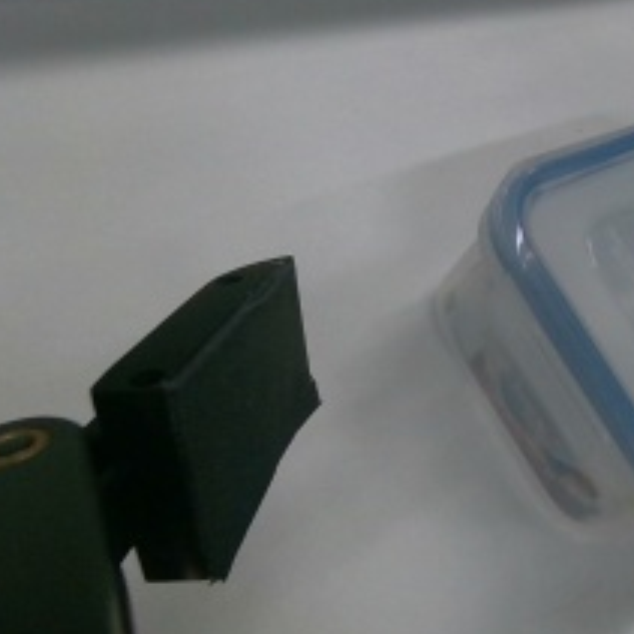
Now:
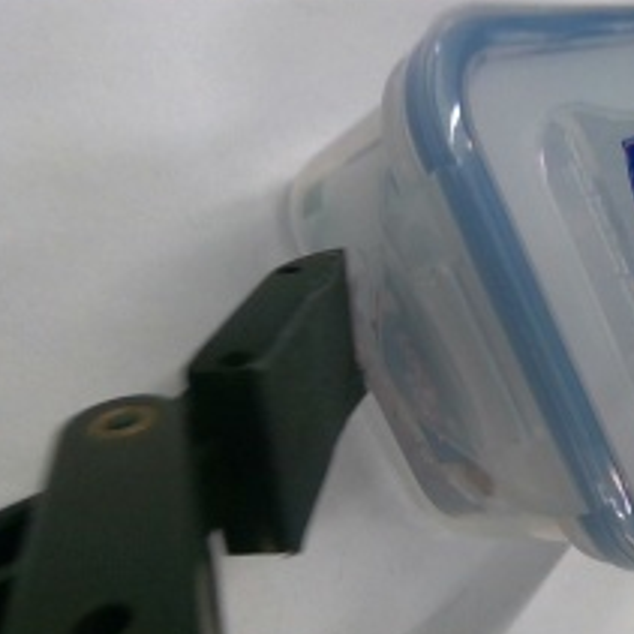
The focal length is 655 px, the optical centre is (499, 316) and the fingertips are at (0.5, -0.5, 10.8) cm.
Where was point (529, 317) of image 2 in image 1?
[586, 360]
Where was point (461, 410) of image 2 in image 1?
[558, 432]
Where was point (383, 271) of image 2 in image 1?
[496, 343]
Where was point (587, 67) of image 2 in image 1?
[627, 175]
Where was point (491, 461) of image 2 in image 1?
[586, 467]
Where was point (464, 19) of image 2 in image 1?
[523, 169]
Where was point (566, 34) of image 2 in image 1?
[606, 156]
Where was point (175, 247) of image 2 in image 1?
[367, 345]
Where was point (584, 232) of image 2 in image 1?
[630, 297]
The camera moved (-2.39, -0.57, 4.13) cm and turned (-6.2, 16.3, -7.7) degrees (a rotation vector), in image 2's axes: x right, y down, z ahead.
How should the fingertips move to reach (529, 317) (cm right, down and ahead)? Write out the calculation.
Same point in image 1: (586, 360)
Lens distortion: small
Without the rotation = (586, 360) rotated by (6.2, -16.3, 7.7) degrees = (397, 287)
Parallax in x = 397 - 529 = -132 px
Pixels from centre = 397 - 499 = -102 px
Depth = (focal length * move right - pixels from centre * move ahead) / parallax = (655 * (-2.39) - (-102) * 4.13) / (-132) = (-1565.45 - (-421.26)) / (-132) = -1144.19 / (-132) = 8.7 cm
Right of the camera = (x - centre x) * depth / focal length = (529 - 499) * 8.7 / 655 = 0.4 cm
Down from the camera = (y - centre y) * depth / focal length = (317 - 316) * 8.7 / 655 = 0.0 cm
Offset = (right, down, depth) - fingertips = (0.4, 0.0, 8.7) - (0.5, -0.5, 10.8) = (-0.1, 0.5, -2.1) cm
Between the fingers? yes
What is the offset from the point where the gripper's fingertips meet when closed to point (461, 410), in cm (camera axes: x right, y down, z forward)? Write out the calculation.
Same point in image 1: (558, 432)
Lens distortion: small
Without the rotation = (558, 432) rotated by (6.2, -16.3, 7.7) degrees = (359, 355)
Parallax in x = 359 - 461 = -102 px
Pixels from centre = 359 - 499 = -140 px
Depth = (focal length * move right - pixels from centre * move ahead) / parallax = (655 * (-2.39) - (-140) * 4.13) / (-102) = (-1565.45 - (-578.2)) / (-102) = -987.25 / (-102) = 9.7 cm
Right of the camera = (x - centre x) * depth / focal length = (461 - 499) * 9.7 / 655 = -0.6 cm
Down from the camera = (y - centre y) * depth / focal length = (410 - 316) * 9.7 / 655 = 1.4 cm
Offset = (right, down, depth) - fingertips = (-0.6, 1.4, 9.7) - (0.5, -0.5, 10.8) = (-1.1, 1.9, -1.1) cm
Between the fingers? maybe
